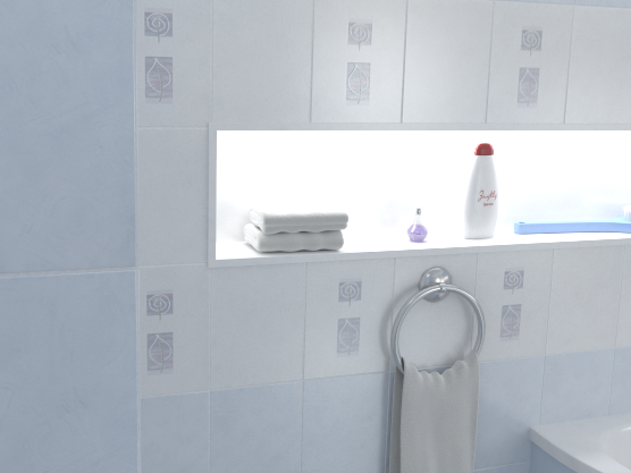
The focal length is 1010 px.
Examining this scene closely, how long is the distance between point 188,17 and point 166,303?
0.69 m

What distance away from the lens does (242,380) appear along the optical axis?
259 cm

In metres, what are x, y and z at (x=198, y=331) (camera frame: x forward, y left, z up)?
(2.52, 0.29, -0.24)

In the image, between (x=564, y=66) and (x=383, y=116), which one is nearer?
(x=383, y=116)

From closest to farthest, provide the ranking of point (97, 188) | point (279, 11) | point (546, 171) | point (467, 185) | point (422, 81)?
1. point (97, 188)
2. point (279, 11)
3. point (422, 81)
4. point (467, 185)
5. point (546, 171)

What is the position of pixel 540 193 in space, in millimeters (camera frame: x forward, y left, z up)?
(3042, -686, 131)

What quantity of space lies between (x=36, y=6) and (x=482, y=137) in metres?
2.18

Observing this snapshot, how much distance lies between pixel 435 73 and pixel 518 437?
3.64 ft

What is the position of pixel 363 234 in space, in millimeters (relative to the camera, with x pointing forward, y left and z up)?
(2851, -137, 6)

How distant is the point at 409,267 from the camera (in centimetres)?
271

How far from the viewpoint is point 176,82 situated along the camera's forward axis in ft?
7.82

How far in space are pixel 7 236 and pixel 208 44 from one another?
1.55 m

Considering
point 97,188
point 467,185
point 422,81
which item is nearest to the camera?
point 97,188

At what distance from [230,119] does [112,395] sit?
1.54 m

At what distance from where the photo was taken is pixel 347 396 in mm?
2712

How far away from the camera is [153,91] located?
7.77ft

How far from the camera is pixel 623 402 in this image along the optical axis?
307 cm

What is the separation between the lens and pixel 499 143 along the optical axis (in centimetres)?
296

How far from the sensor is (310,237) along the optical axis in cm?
260

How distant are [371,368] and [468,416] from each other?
319 mm

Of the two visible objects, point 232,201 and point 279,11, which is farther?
point 232,201

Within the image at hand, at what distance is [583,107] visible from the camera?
281cm

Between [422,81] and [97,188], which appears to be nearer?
[97,188]
